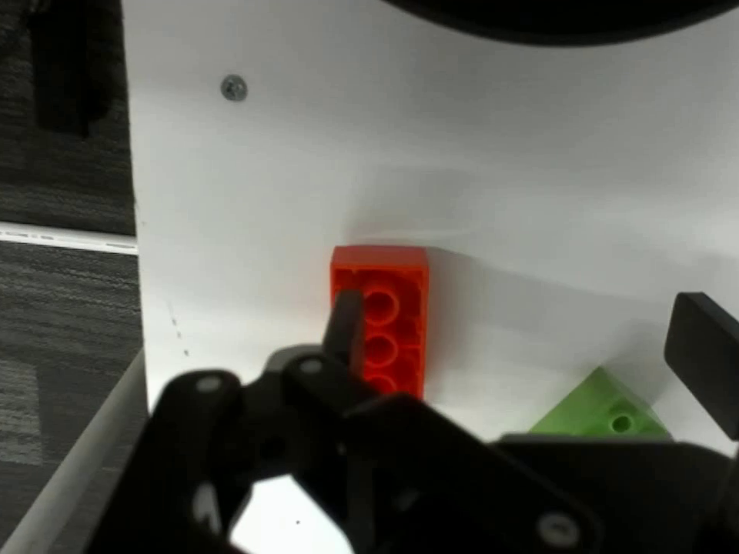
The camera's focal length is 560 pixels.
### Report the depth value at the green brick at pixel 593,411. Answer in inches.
I'd estimate 8.5 inches.

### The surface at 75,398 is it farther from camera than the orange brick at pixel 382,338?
yes

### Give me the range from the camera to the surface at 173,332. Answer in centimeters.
Roughly 23.0 centimeters.

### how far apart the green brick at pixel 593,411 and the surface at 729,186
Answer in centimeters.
About 9.8 centimeters apart.

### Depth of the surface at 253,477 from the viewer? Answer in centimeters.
The camera is 11.6 centimeters from the surface at 253,477.

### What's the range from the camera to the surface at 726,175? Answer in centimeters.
Roughly 19.6 centimeters from the viewpoint.

